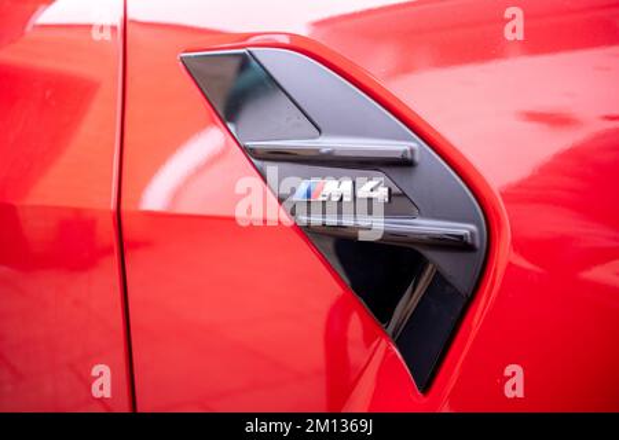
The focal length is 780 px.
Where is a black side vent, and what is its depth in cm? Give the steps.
Pixel: (358, 191)
Opposite edges: (240, 51), (460, 318)
Apparent size = sqrt((460 - 240)^2 + (318 - 51)^2) = 346 px
Real size ≈ 30.4 cm
Depth = focal length * real size / apparent size = 780 * 30.4 / 346 = 68.5 cm
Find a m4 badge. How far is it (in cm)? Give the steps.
Pixel: (341, 190)
Opposite edges: (295, 193), (388, 190)
Apparent size = sqrt((388 - 295)^2 + (193 - 190)^2) = 93 px
Real size ≈ 8.2 cm
Depth = focal length * real size / apparent size = 780 * 8.2 / 93 = 68.8 cm
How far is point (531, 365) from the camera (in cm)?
67.4
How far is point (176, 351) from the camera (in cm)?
70.9
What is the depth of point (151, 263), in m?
0.702
